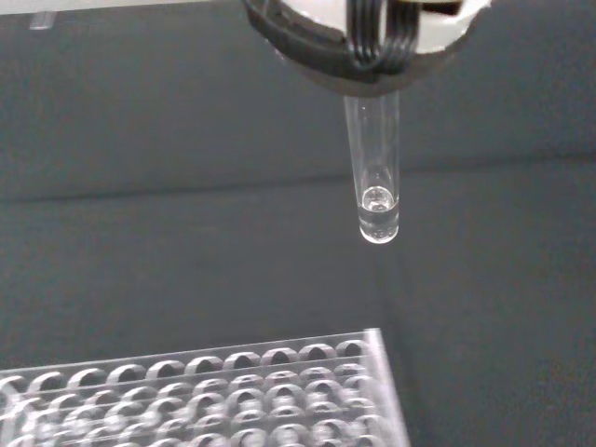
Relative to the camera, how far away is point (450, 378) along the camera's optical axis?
0.43 m

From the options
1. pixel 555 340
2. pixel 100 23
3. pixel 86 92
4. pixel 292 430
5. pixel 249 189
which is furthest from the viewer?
pixel 100 23

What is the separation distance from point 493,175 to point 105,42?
0.48 m

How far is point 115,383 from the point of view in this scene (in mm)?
422

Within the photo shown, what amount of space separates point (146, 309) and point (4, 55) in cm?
41.8

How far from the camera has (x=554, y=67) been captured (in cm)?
67.6

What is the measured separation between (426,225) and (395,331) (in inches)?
4.55

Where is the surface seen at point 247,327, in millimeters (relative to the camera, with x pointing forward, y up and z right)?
(455, -83, -43)

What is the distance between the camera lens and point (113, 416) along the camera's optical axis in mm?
406

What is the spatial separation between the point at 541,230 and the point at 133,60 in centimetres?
49.1

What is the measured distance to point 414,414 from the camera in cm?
41.1

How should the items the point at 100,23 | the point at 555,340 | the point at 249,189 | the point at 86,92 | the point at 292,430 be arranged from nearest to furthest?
1. the point at 292,430
2. the point at 555,340
3. the point at 249,189
4. the point at 86,92
5. the point at 100,23

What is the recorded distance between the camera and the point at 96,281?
0.48 metres

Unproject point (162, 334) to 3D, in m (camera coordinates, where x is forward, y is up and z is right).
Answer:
(0.451, -0.087, -0.109)

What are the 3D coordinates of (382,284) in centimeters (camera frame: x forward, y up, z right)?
(48.2, -5.1, 6.9)

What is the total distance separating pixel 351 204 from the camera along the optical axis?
21.18 inches

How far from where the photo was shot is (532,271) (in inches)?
19.32

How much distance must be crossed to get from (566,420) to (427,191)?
9.14 inches

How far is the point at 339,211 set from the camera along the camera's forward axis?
1.747 feet

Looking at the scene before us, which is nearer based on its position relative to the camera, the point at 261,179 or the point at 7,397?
the point at 7,397

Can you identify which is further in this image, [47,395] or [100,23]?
[100,23]

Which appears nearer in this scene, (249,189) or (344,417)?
(344,417)

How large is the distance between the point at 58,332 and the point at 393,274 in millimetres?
276
